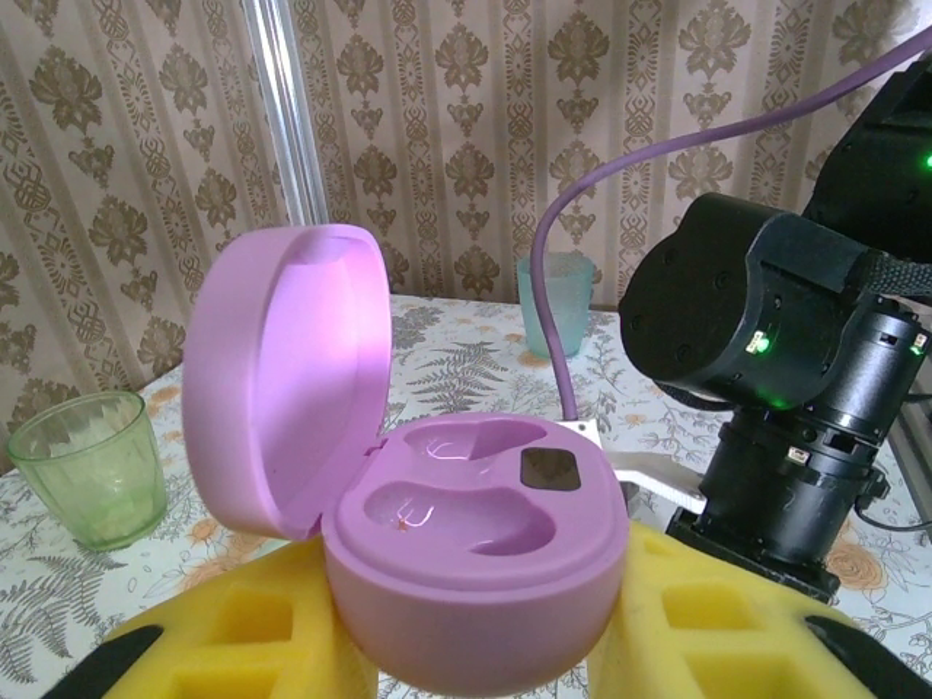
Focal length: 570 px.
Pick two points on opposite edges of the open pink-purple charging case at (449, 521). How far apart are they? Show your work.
Real span ≈ 5.9 cm
Edge pixels: (201, 291), (587, 650)
Apparent span = √((587 - 201)² + (650 - 291)²) = 527 px
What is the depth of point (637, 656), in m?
0.058
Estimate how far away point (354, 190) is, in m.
0.816
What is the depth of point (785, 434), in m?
0.230
